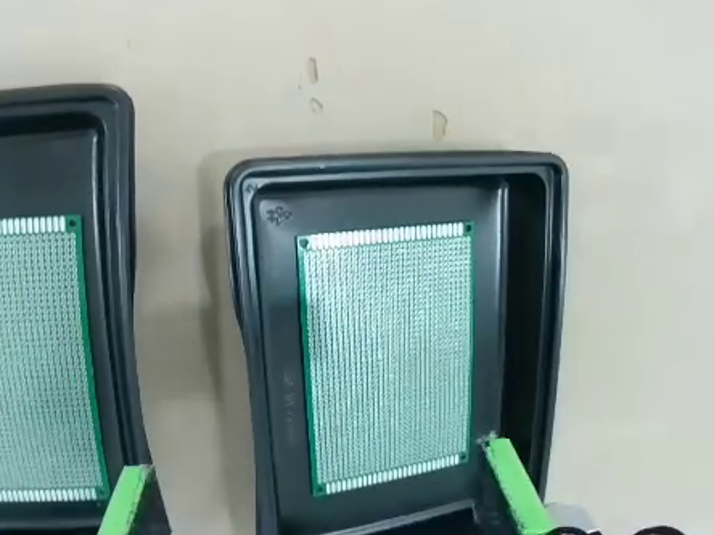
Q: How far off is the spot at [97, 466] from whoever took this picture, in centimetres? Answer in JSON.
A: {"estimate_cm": 20.9}
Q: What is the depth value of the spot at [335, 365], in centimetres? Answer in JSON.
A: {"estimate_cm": 23.8}
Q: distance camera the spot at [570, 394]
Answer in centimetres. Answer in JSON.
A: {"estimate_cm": 28.8}
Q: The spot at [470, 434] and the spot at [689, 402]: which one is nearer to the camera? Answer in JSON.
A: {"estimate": "spot at [470, 434]"}
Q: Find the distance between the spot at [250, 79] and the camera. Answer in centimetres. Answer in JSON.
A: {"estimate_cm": 20.7}
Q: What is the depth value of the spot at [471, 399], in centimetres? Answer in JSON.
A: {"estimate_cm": 26.6}
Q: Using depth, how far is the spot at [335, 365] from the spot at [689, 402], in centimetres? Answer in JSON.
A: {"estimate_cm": 24.9}
